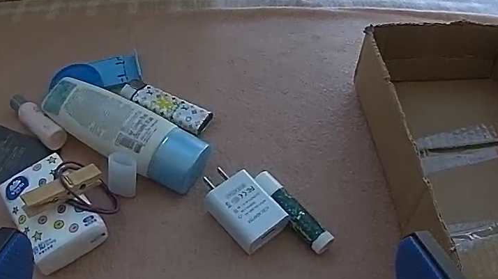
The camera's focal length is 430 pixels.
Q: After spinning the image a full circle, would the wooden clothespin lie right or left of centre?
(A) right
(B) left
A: B
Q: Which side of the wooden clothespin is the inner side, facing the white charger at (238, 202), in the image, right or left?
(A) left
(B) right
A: B
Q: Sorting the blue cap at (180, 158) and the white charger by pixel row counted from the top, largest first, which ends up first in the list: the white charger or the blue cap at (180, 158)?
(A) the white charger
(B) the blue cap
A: A
